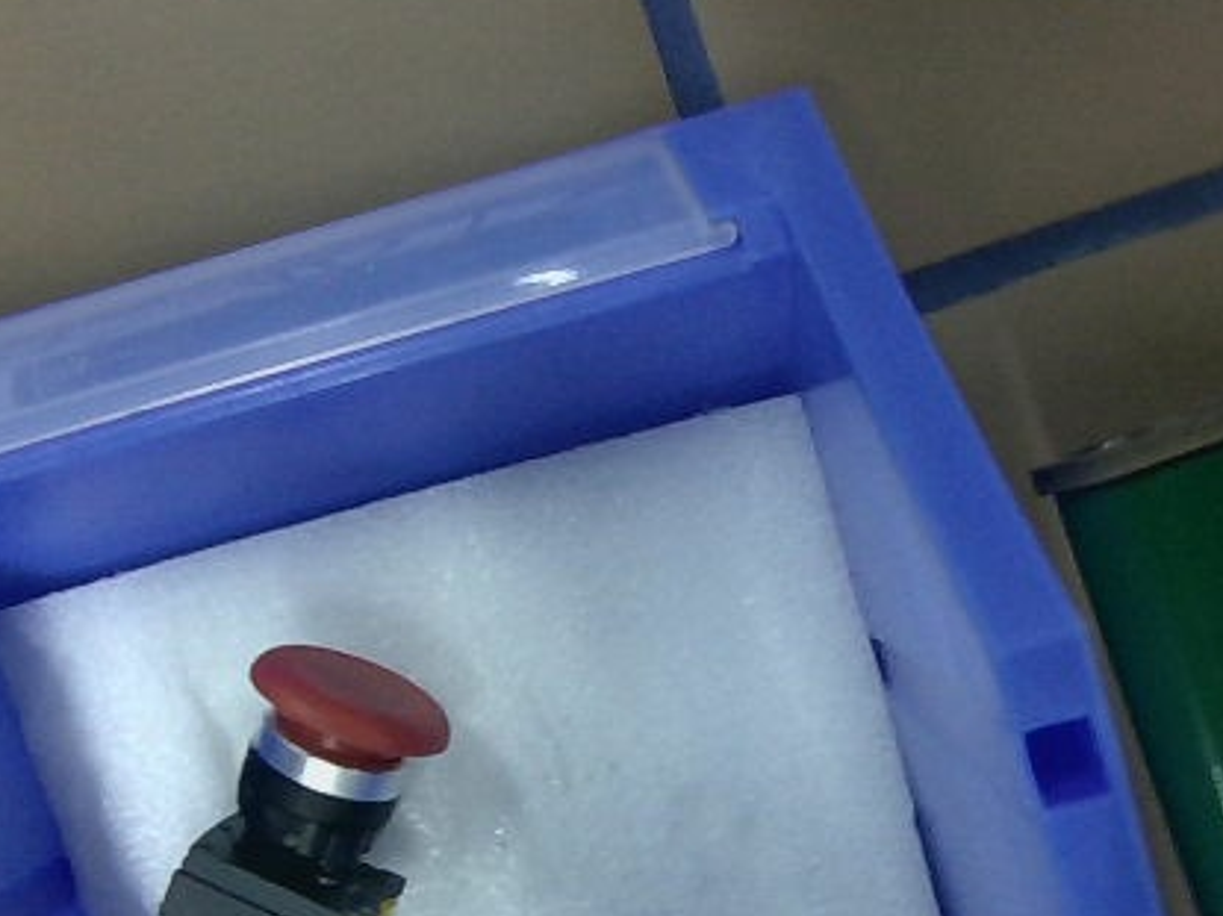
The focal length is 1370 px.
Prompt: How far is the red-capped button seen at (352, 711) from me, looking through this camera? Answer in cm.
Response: 24.0

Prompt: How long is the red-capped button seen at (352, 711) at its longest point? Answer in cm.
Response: 3.7

